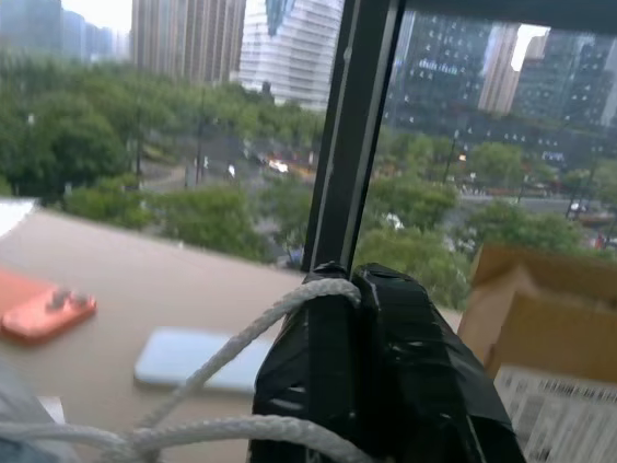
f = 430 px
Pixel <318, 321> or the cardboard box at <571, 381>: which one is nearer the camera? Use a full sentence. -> Pixel <318, 321> and the cardboard box at <571, 381> differ in depth, and the closer of them is pixel <318, 321>.
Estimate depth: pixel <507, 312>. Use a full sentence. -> Pixel <507, 312> lies at roughly 236 mm from the camera.
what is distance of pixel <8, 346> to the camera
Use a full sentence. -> The distance from the camera to pixel <8, 346> comes out to 315 mm.
